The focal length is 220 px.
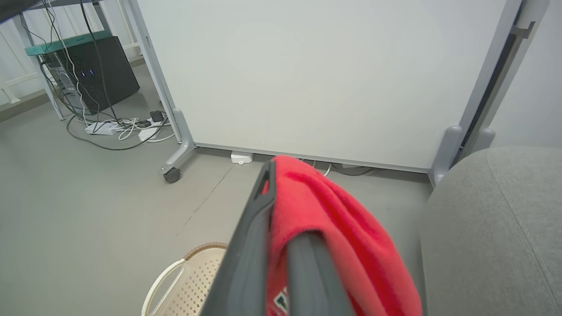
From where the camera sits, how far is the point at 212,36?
0.640 m

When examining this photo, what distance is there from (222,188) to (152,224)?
25.6cm

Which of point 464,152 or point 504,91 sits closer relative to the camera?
point 504,91

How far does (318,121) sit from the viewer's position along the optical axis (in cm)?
70.0

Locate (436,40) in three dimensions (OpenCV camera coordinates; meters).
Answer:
(0.367, -0.272, 0.480)

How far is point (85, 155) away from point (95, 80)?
68.3 centimetres

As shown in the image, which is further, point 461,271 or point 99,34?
point 99,34

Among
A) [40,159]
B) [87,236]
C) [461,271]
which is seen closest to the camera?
[461,271]

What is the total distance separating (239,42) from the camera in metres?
0.625

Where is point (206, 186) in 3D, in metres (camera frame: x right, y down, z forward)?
(-0.280, 0.115, 0.826)

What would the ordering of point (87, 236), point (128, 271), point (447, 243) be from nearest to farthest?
point (447, 243) < point (128, 271) < point (87, 236)

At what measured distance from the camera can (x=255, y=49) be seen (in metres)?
0.624

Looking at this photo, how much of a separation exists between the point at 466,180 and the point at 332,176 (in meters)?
0.479

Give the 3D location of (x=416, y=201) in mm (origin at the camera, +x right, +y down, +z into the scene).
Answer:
(447, 145, 681)

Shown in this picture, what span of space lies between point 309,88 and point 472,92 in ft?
1.369

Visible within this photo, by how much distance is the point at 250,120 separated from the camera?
784mm

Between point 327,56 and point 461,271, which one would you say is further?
point 327,56

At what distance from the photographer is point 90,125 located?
134.5 cm

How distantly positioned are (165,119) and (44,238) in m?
0.805

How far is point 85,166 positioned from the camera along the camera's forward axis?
39.80 inches

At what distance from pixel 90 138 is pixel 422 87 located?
166.2cm

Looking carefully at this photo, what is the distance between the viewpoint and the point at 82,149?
1153 millimetres

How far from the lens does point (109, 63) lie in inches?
65.36
